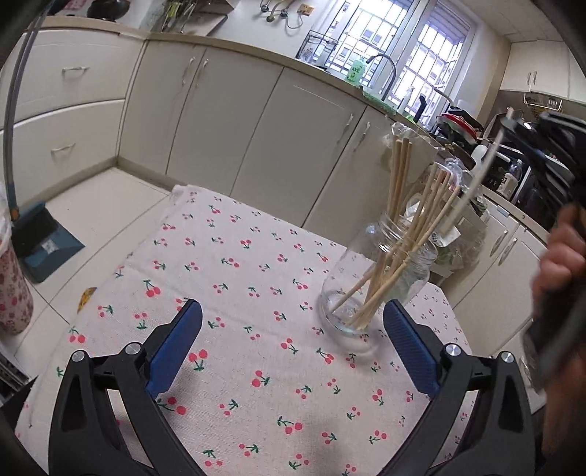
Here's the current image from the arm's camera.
Point to a green bottle, then give the depth in mm.
=> (356, 70), 1101 mm
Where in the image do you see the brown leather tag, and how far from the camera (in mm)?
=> The camera can't see the brown leather tag from here.
